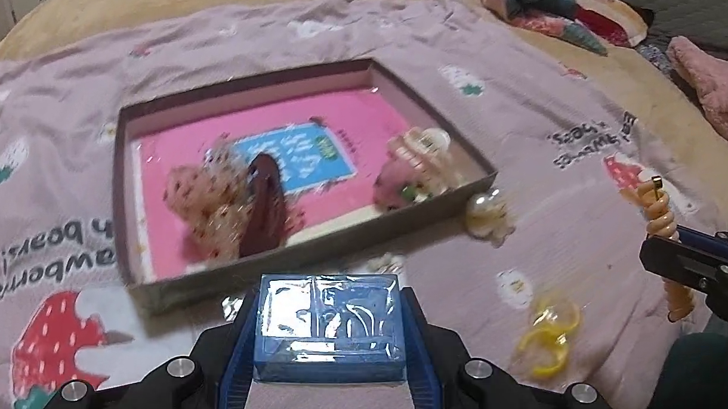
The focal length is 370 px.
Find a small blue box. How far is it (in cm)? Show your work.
Position in the image: (328, 328)
Edge pixels: (255, 330), (403, 329)
Size in the image = sqrt((403 - 255)^2 + (330 - 329)^2) = 148 px
Physical size: about 4.1 cm
Depth = focal length * physical size / size in the image = 370 * 4.1 / 148 = 10.2 cm
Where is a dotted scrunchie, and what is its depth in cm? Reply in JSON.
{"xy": [203, 200], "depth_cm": 25.7}
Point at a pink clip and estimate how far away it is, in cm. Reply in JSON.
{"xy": [409, 170], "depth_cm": 29.3}
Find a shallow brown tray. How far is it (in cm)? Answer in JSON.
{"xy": [185, 284], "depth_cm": 21.3}
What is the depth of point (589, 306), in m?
0.236
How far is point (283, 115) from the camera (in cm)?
38.7
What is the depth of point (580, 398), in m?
0.060
